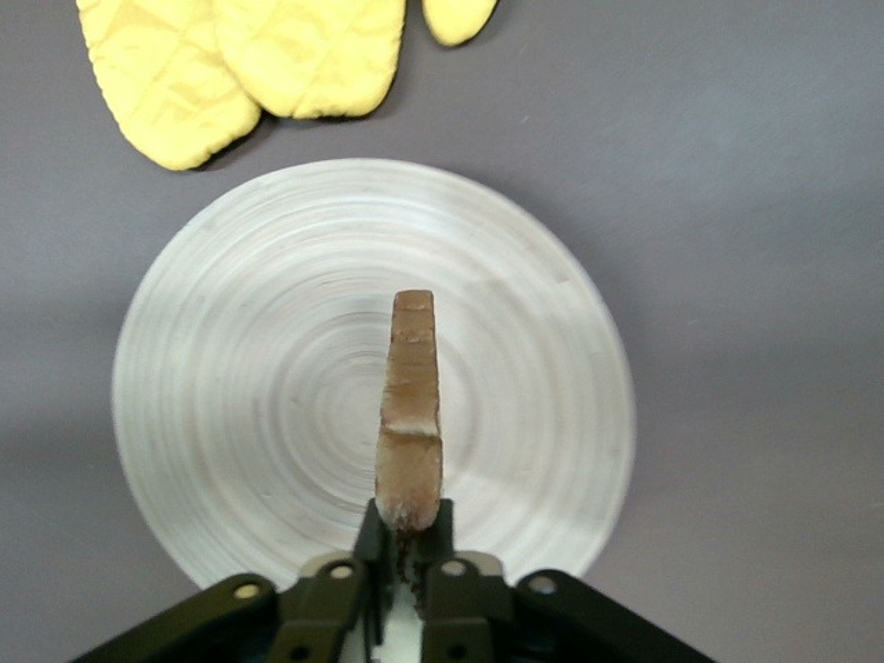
will need to grip the toast, how wide is it
Use cm.
1.5 centimeters
